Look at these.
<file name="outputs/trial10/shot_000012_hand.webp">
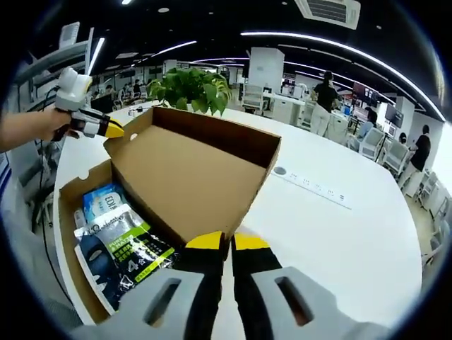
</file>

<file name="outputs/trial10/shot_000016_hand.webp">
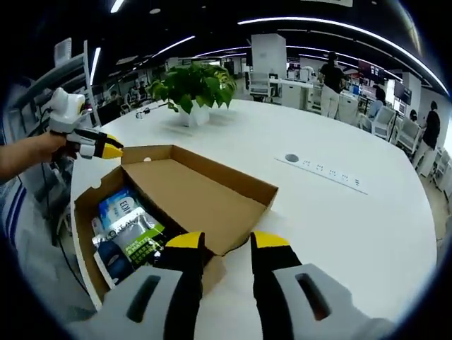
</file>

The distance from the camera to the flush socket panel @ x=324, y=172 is 338 millimeters.
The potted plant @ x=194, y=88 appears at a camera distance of 512 millimeters.
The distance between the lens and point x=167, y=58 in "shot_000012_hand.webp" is 4844 millimeters.
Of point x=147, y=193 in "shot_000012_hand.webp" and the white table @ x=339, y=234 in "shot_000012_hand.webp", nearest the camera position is point x=147, y=193 in "shot_000012_hand.webp".
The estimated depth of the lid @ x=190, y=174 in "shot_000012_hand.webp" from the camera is 200 millimeters.
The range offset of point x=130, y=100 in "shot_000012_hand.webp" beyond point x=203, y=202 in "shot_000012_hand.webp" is 4050 millimeters.
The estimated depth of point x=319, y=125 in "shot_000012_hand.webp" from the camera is 2148 millimeters.
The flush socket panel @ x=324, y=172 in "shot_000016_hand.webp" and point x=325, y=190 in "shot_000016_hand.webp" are 69 millimeters apart.
